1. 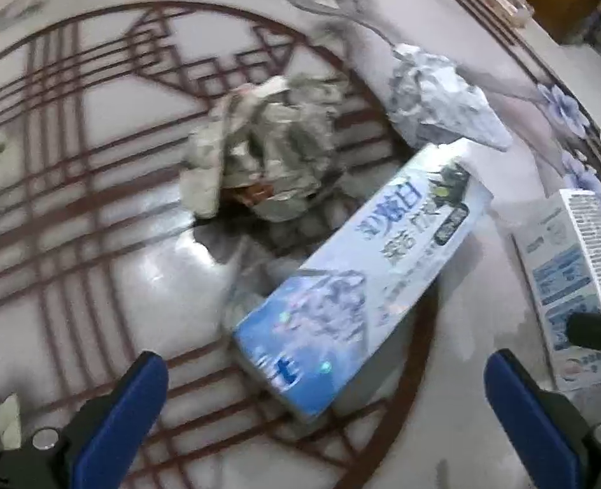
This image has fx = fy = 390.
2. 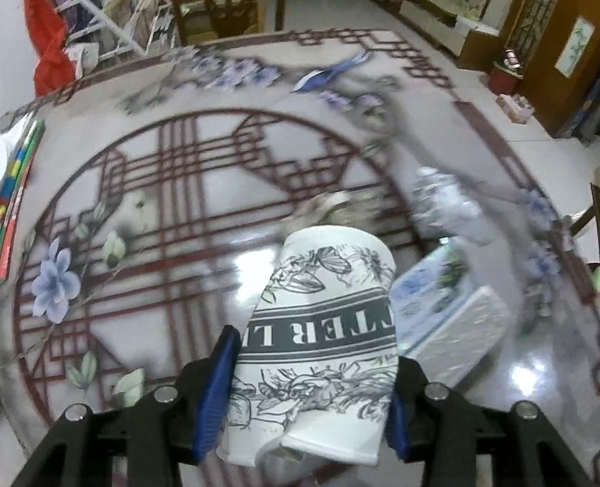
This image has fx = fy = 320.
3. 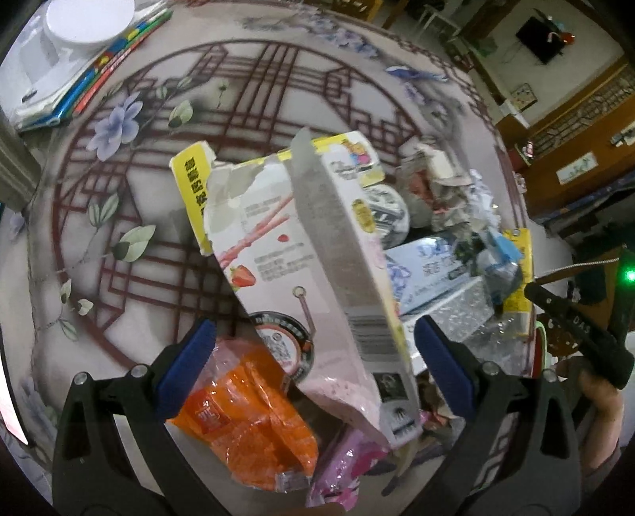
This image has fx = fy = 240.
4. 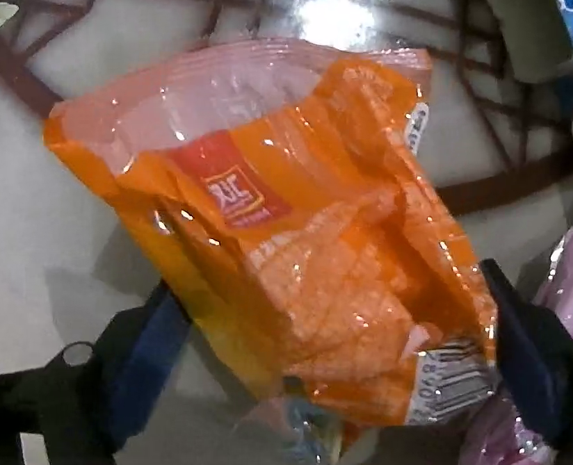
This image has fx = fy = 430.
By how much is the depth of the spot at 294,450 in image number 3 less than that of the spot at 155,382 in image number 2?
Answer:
11.1 cm
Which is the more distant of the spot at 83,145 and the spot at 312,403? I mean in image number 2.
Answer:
the spot at 83,145
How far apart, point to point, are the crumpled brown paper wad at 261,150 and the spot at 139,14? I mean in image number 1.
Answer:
22.0 cm
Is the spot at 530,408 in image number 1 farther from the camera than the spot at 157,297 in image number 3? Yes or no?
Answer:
no
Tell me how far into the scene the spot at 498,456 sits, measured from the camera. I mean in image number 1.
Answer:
17.1 cm
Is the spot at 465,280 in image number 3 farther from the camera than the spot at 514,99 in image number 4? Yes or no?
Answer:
yes
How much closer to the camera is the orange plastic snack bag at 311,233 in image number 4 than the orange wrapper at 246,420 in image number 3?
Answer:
2.1 cm
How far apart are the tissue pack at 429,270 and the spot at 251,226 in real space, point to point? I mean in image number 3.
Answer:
13.6 cm
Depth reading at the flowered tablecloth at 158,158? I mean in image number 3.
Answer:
17.5 cm
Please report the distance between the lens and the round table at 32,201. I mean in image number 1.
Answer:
19.9 cm
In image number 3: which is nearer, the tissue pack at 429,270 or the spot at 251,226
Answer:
the spot at 251,226
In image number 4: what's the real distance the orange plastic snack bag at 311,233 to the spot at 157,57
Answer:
8.5 cm
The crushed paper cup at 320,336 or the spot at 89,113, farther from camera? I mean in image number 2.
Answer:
the spot at 89,113
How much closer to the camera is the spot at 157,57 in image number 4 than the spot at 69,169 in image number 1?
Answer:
8.1 cm
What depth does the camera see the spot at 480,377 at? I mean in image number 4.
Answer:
8.9 cm
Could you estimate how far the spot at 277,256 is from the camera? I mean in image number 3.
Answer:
10.5 cm
